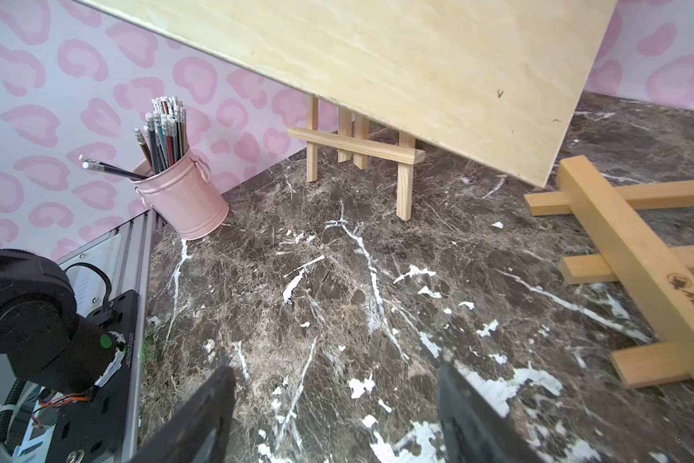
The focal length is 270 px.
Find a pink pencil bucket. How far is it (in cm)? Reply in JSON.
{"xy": [179, 193], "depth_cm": 39.7}
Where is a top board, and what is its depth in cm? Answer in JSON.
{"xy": [462, 60], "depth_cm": 22.1}
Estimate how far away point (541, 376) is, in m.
0.202
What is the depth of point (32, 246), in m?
0.507
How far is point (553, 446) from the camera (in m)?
0.176
